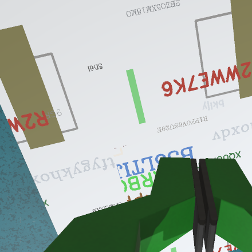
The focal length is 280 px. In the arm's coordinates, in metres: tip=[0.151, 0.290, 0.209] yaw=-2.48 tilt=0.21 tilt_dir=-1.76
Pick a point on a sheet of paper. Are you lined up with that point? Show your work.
Sheet of paper: pixel (145, 95)
Spot straight below the gripper: (154, 102)
Gap right in the picture ≈ -0.007 m
Gap up in the picture ≈ 0.004 m
Picture right, in the arm's axes = (cos(yaw), sin(yaw)) = (cos(-2.48), sin(-2.48)) = (-0.789, -0.614)
Picture up, in the arm's axes = (-sin(yaw), cos(yaw)) = (0.614, -0.789)
Move = gap right × picture right + gap up × picture up = -0.007 × (-0.789, -0.614) + 0.004 × (0.614, -0.789) = (0.008, 0.001) m
Target = tip + move = (0.151, 0.290) + (0.008, 0.001) = (0.159, 0.291) m
Distance to move = √(0.008² + 0.001²) = 0.008 m
Lined up (within 0.02 m)? 0.008 < 0.02, so yes
